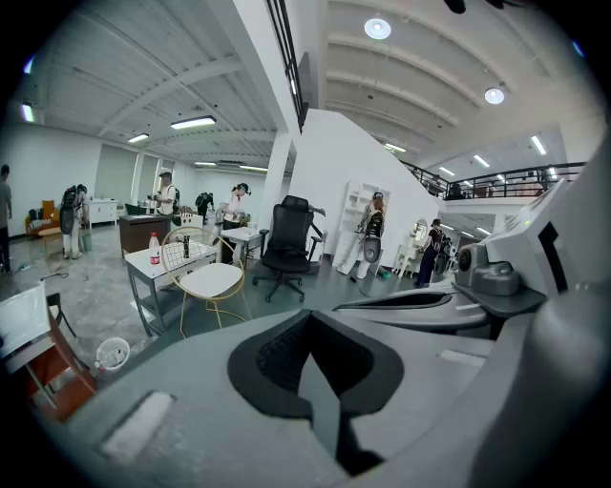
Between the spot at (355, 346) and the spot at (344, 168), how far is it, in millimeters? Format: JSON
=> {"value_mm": 3541}
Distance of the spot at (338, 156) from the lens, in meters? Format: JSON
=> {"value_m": 3.03}
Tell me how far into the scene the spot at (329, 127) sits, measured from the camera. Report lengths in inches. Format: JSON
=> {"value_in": 115}
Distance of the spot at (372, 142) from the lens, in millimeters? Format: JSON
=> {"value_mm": 2912}
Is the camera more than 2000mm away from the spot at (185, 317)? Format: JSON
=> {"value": false}
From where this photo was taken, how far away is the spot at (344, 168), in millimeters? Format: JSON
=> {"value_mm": 3058}
